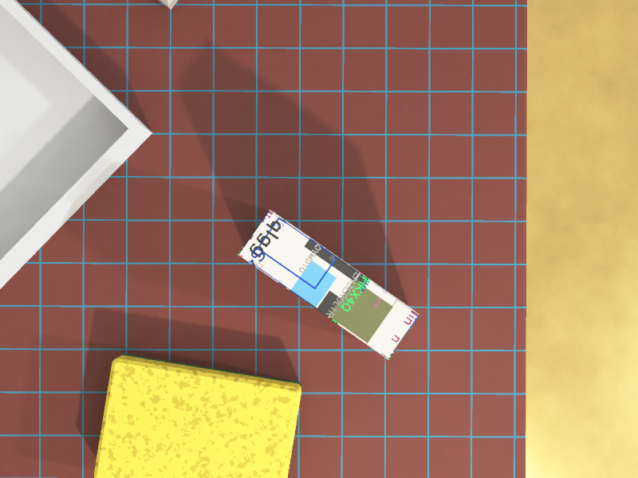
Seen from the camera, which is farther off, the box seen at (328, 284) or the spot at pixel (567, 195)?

the spot at pixel (567, 195)

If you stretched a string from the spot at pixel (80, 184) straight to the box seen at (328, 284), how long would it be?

150mm

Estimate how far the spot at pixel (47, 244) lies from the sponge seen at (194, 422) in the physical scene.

131mm

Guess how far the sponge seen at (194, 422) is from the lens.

619mm

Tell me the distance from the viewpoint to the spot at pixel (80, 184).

618mm

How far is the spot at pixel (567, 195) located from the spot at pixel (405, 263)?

692mm

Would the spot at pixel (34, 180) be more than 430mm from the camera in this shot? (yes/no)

yes

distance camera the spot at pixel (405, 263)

645mm

